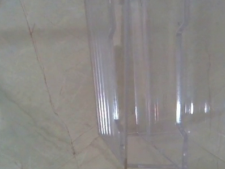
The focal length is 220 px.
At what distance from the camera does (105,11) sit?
0.508 ft

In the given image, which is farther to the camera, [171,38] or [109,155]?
[109,155]

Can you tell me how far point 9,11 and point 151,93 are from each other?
0.113 m

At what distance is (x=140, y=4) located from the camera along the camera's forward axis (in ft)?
0.500

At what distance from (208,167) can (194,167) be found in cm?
1.2

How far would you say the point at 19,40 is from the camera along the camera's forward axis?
0.160 meters

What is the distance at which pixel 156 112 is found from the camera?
6.52 inches

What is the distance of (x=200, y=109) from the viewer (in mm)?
168

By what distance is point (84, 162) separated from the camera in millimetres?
180

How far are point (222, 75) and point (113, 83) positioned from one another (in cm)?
8.2

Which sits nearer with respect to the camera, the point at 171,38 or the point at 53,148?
the point at 171,38

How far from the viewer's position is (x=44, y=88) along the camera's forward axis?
0.548 ft

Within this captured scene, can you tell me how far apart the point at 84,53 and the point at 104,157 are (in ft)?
0.278

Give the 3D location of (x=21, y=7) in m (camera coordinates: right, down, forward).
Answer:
(-0.061, -0.052, 0.155)

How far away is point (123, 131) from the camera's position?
0.561 ft

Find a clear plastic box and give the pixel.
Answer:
(181, 76)

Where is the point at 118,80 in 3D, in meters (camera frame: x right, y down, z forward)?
(0.004, -0.002, 0.163)
